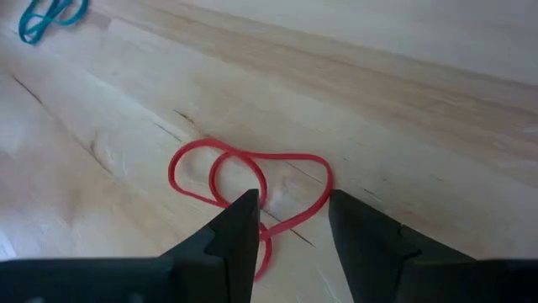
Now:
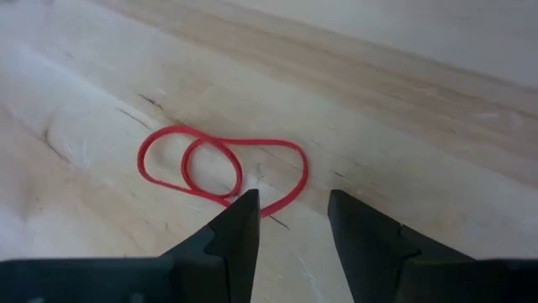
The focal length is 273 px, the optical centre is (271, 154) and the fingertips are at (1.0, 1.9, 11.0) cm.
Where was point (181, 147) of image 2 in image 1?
[210, 160]
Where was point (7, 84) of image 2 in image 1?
[63, 101]
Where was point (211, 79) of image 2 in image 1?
[241, 95]
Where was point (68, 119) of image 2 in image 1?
[111, 133]
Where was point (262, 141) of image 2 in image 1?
[289, 155]
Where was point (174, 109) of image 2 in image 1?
[205, 124]
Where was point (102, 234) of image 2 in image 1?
[134, 242]
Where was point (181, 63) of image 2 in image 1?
[213, 80]
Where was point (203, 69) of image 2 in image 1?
[234, 85]
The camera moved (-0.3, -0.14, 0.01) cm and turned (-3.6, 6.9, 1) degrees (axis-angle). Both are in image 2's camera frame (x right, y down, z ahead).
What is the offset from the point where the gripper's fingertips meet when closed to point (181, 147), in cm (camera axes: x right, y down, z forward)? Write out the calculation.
In image 1: (210, 160)
Lens distortion: small
Corrected for the turn = (210, 160) rotated by (3.6, -6.9, -1) degrees = (174, 144)
Disparity in x = 174 − 181 = -7 px, too small to triangulate
Depth by eye ≈ 13.1 cm
Right of the camera = (x − centre x) × depth / focal length = (181 − 271) × 13.1 / 273 = -4.3 cm
Down from the camera = (y − centre y) × depth / focal length = (147 − 154) × 13.1 / 273 = -0.3 cm
From the fingertips = (right, down, depth) − fingertips = (-4.3, -0.3, 13.1) − (1.0, 1.9, 11.0) = (-5.3, -2.2, 2.1) cm
Between the fingers? no
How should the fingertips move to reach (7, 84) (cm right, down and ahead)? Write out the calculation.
In image 1: (63, 101)
Lens distortion: small
Corrected for the turn = (63, 101) rotated by (3.6, -6.9, -1) degrees = (0, 80)
Disparity in x = 0 − 7 = -7 px, too small to triangulate
Depth by eye ≈ 17.4 cm
Right of the camera ≈ -17.0 cm
Down from the camera ≈ -4.5 cm
From the fingertips = (right, down, depth) − fingertips = (-17.0, -4.5, 17.4) − (1.0, 1.9, 11.0) = (-18.0, -6.4, 6.4) cm
Between the fingers? no
